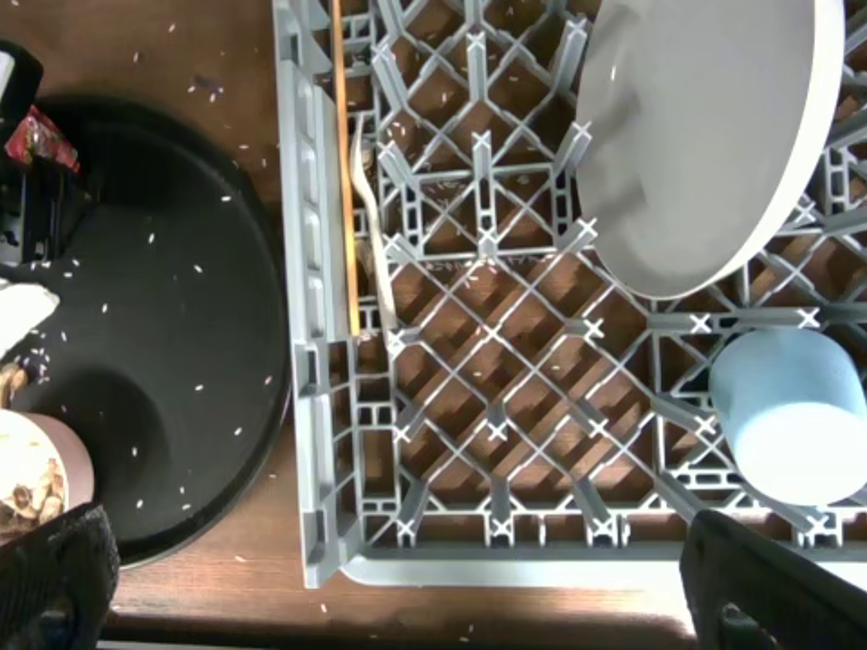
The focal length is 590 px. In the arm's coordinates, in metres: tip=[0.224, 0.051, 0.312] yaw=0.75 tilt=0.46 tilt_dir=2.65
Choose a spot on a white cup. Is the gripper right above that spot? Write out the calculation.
White cup: pixel (786, 390)
Where the gripper would land: (464, 376)
Error right in the image ≈ 0.164 m
Error up in the image ≈ 0.003 m
Image right, in the arm's axes = (cos(yaw), sin(yaw)) = (cos(0.75), sin(0.75)) = (0.732, 0.682)
Image up, in the arm's axes = (-sin(yaw), cos(yaw)) = (-0.682, 0.732)
Move = error right × image right + error up × image up = 0.164 × (0.732, 0.682) + 0.003 × (-0.682, 0.732) = (0.118, 0.114) m
Goal = tip + move = (0.224, 0.051) + (0.118, 0.114) = (0.342, 0.165) m
Distance to move = √(0.118² + 0.114²) = 0.164 m
Lined up (within 0.02 m)? 0.164 ≥ 0.02, so no
